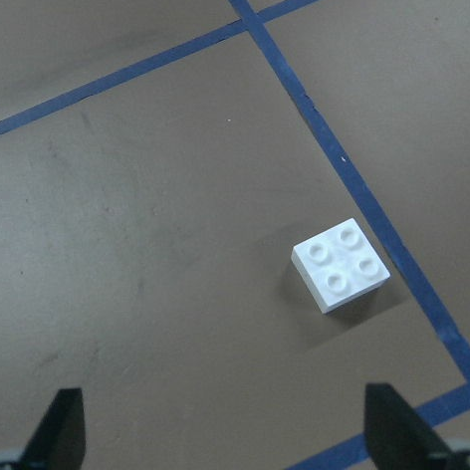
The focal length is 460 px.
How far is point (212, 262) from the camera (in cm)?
24.0
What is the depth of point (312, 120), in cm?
26.1
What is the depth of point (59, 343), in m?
0.24
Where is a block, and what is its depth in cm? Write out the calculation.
Pixel: (339, 265)
Edges: (305, 284), (371, 246)
Apparent span = sqrt((371 - 305)^2 + (284 - 246)^2) = 76 px
Physical span ≈ 3.4 cm
Depth = focal length * physical span / apparent span = 460 * 3.4 / 76 = 20.6 cm
